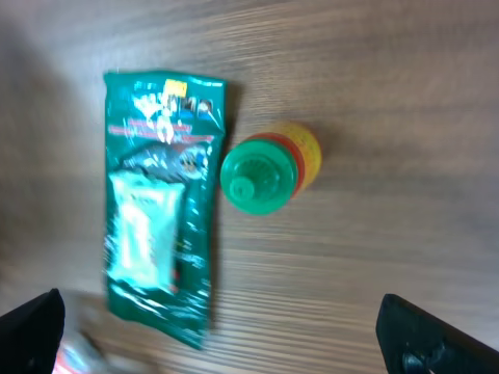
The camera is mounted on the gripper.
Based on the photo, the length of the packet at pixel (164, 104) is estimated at 28.7 cm.
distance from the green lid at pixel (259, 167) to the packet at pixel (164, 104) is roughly 18.7 cm
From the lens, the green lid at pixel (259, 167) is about 17.2 cm away.
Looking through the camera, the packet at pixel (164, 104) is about 32.9 cm away.
